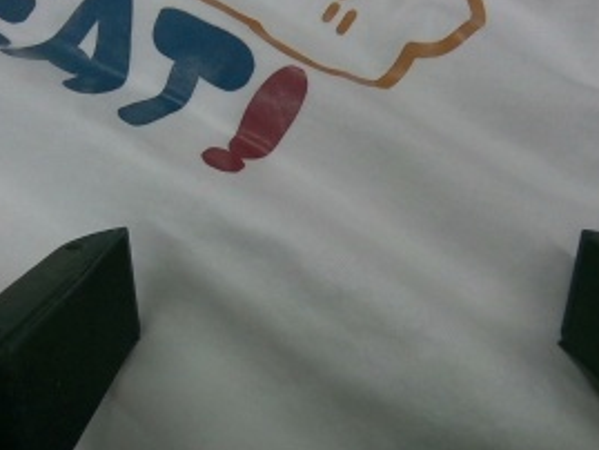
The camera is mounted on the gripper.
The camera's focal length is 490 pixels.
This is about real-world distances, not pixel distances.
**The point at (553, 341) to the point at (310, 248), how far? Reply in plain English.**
My estimate is 49 millimetres.

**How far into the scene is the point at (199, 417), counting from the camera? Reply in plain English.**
It's about 89 millimetres away.

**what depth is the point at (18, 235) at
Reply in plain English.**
Somewhere near 103 millimetres.

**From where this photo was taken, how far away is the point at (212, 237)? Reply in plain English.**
The camera is 98 millimetres from the point at (212, 237).

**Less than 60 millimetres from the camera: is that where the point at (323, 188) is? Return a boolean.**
False

